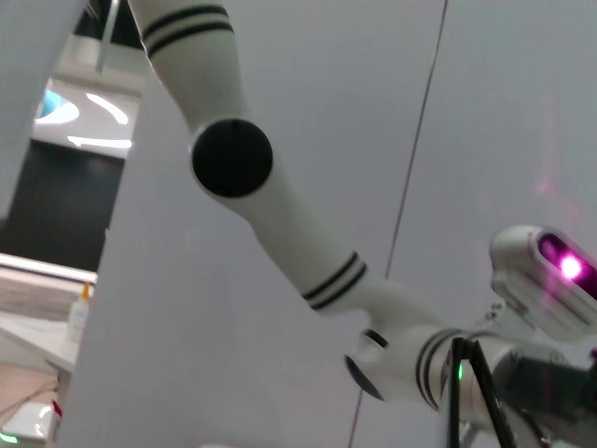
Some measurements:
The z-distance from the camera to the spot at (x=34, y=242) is three hundred forty-seven centimetres.
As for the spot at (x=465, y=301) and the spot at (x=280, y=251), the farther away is the spot at (x=465, y=301).
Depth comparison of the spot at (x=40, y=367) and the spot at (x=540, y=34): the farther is the spot at (x=40, y=367).
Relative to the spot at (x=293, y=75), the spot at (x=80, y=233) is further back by two hundred seventy centimetres.
